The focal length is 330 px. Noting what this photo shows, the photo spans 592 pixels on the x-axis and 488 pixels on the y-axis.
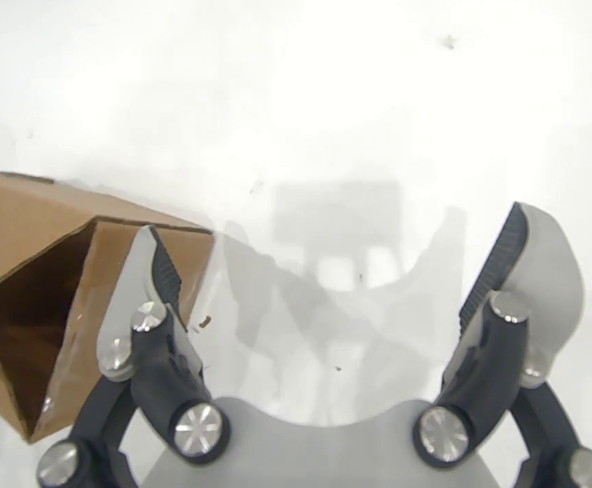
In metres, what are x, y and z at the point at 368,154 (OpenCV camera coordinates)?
(0.042, -0.048, 0.175)

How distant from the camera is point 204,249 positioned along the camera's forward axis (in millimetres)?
183

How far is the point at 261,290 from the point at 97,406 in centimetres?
10.8

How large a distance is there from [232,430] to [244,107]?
0.570 ft

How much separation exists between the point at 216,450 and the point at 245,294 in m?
0.129

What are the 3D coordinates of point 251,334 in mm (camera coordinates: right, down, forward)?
(-21, 48, 186)

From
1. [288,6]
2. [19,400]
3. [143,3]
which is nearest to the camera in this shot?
[19,400]

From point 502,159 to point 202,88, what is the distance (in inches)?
6.93

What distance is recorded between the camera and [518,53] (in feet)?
0.522

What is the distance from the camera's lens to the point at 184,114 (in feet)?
0.661

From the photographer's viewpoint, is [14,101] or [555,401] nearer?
[555,401]

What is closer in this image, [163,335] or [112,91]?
[163,335]

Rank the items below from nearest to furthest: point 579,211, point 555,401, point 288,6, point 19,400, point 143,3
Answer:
point 555,401, point 19,400, point 579,211, point 288,6, point 143,3

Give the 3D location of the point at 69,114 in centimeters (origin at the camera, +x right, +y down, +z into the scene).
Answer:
(-15.2, -8.7, 22.1)

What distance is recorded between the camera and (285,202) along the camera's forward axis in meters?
0.184

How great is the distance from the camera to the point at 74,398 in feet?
0.416

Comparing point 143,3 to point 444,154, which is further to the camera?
point 143,3

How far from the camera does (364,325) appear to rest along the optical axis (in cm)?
17.3

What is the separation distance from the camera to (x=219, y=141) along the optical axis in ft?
0.640

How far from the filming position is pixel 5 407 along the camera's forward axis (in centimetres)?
11.8

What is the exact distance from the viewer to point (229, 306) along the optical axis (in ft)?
0.621

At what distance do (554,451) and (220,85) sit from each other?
21.5cm

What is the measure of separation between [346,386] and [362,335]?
27 mm
